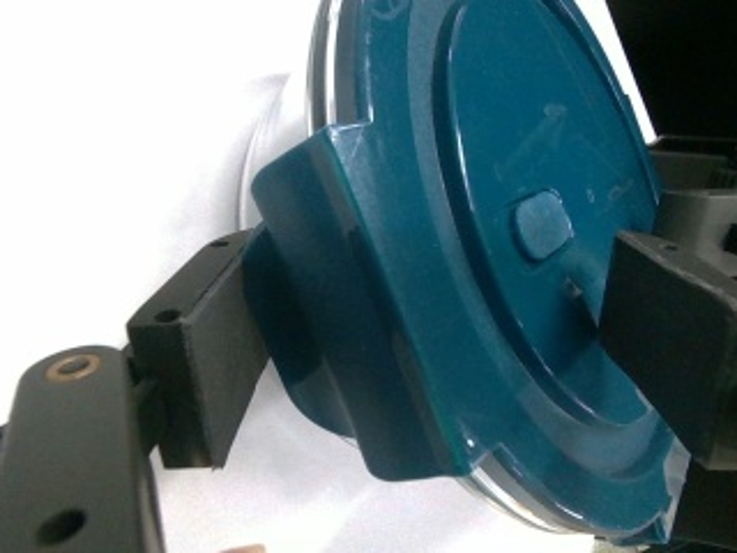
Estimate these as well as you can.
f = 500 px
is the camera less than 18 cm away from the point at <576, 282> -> Yes
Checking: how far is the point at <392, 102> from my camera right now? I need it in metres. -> About 0.067 m
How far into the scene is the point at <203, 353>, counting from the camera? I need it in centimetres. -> About 7.0 cm
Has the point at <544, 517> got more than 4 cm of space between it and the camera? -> Yes
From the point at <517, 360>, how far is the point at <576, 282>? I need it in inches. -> About 1.0 in
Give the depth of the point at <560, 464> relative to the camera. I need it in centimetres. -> About 7.9 cm
